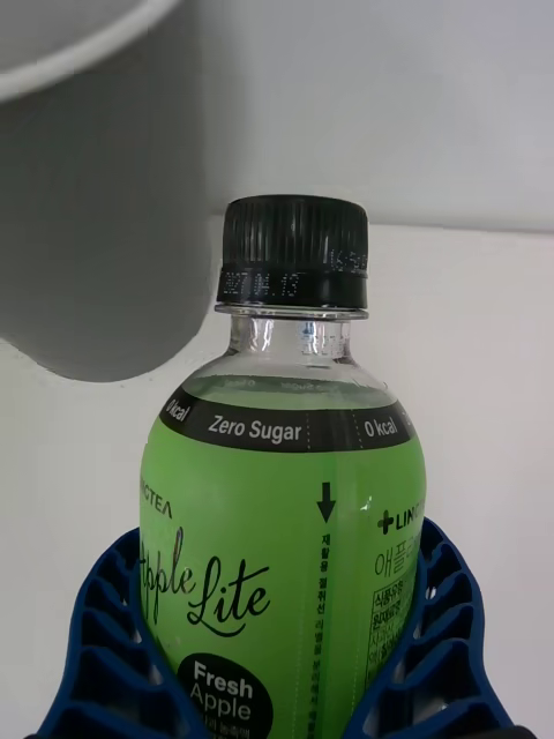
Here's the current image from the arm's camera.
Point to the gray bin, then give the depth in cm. (94, 195), 17.5cm
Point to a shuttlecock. The camera can't see the shuttlecock from here.
